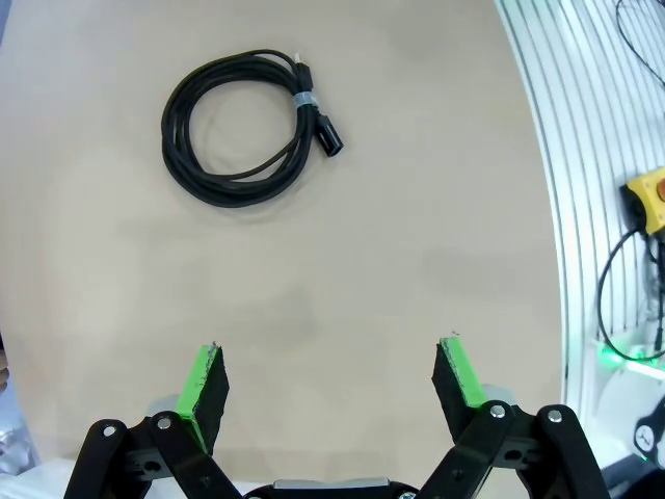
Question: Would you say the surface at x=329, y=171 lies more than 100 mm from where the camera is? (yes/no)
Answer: Yes

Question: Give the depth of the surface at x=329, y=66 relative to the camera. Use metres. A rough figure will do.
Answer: 0.30 m

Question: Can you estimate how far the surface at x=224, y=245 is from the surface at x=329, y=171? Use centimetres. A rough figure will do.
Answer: 11 cm

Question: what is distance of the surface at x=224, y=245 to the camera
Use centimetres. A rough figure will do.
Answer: 30 cm

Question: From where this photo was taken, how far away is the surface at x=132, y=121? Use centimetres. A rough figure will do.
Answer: 30 cm

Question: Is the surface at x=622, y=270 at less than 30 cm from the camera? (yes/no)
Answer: No

